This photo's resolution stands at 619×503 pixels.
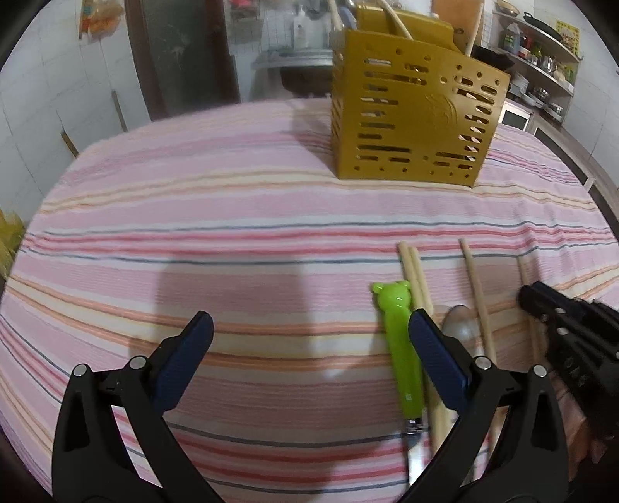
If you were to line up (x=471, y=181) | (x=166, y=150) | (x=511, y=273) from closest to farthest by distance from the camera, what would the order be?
(x=511, y=273) → (x=471, y=181) → (x=166, y=150)

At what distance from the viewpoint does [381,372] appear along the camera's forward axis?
108 millimetres

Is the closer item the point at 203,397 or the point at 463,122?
the point at 203,397

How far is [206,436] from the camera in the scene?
0.085 metres

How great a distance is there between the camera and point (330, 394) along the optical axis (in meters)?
0.102

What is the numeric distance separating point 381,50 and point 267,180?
0.140 meters

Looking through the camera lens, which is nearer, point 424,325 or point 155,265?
point 424,325

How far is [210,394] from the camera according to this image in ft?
0.328

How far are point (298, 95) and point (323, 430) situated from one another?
1.082 meters

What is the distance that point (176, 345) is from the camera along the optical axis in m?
0.074

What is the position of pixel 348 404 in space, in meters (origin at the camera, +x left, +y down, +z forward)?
(-0.019, 0.078, 0.098)

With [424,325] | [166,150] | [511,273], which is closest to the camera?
[424,325]

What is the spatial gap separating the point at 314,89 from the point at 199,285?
977mm

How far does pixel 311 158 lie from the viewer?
220 mm

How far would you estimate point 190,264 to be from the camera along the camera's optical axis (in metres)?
0.149

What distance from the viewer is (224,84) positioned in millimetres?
1150

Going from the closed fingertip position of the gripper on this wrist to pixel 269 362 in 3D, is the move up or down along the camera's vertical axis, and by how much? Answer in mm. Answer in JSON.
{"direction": "down", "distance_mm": 26}

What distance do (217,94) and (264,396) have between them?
5.228 ft

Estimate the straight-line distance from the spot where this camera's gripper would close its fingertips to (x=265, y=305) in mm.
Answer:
25

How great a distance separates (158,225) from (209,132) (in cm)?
16.2

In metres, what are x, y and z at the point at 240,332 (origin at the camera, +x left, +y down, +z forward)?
(0.038, 0.048, 0.123)

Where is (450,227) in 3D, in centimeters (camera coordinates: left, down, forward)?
(-11.1, -1.5, 16.5)

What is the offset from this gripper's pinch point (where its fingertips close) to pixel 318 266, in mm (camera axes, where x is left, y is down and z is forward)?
(-6, -23, 18)

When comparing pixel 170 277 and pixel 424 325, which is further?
pixel 170 277

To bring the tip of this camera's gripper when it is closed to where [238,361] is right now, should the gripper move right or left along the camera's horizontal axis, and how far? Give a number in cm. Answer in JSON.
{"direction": "left", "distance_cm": 3.7}

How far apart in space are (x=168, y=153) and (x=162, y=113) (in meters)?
1.484

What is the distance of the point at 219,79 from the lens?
3.661ft
